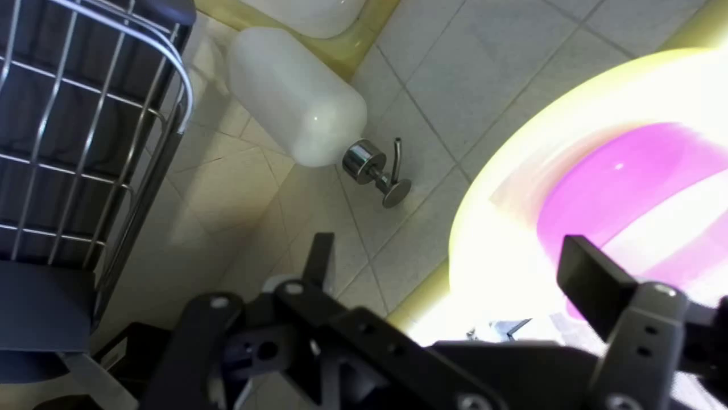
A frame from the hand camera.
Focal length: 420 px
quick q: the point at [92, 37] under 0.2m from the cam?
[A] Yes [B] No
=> B
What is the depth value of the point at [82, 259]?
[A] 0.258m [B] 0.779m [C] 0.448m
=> C
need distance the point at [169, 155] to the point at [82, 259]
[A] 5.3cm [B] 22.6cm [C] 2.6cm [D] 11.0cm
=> B
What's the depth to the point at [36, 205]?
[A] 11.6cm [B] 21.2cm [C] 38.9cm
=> C
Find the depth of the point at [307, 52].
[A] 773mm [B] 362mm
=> B
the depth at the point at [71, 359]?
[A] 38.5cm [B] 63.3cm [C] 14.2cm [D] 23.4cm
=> A
